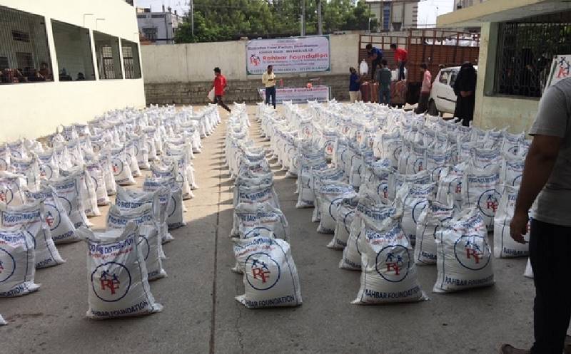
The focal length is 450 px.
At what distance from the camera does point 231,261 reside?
3857 mm

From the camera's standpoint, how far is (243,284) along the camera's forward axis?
3.42m

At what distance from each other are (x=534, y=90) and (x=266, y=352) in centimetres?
830

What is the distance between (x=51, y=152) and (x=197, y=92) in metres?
15.7

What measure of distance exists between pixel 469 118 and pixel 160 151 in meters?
6.63

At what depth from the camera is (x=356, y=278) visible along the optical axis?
11.3ft

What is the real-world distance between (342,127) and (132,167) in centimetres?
381

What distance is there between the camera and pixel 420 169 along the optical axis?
550 centimetres

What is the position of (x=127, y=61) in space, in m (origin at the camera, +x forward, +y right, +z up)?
(19.55, -6.89, 5.04)

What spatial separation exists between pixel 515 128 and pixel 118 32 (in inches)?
566

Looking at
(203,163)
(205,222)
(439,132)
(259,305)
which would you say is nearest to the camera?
(259,305)

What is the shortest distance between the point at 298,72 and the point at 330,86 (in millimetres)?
1643

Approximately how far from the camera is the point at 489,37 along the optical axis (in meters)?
9.50

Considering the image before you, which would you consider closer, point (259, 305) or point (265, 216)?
point (259, 305)

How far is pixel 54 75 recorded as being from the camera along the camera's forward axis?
11.2 meters

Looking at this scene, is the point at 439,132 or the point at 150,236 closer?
the point at 150,236

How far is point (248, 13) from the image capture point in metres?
53.3

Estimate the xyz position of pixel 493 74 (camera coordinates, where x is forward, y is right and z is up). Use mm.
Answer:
(9641, 4474, 2210)

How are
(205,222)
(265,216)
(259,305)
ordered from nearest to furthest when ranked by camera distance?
(259,305), (265,216), (205,222)

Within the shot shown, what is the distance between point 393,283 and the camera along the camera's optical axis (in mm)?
2949

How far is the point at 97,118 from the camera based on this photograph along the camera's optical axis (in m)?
11.4

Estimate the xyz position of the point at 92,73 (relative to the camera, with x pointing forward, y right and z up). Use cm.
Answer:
(1452, -625, 337)

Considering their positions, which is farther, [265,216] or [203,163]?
[203,163]
